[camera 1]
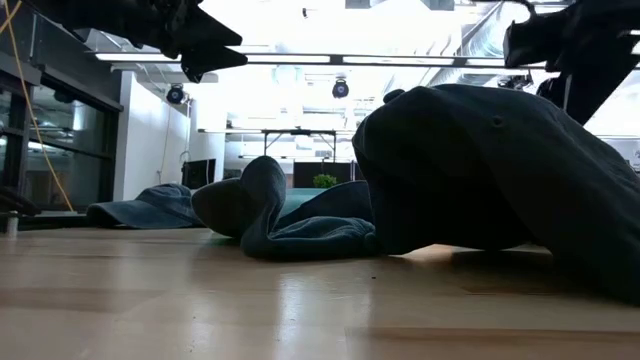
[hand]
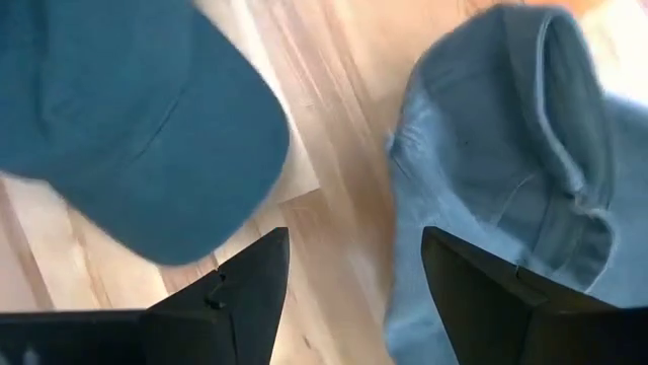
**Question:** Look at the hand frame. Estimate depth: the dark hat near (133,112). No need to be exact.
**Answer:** 174 millimeters

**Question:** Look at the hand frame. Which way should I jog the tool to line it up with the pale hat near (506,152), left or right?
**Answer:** right

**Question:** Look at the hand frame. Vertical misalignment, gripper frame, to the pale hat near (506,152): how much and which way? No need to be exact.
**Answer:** 8 millimeters up

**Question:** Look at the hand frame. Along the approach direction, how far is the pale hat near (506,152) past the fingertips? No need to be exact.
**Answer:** 81 millimeters

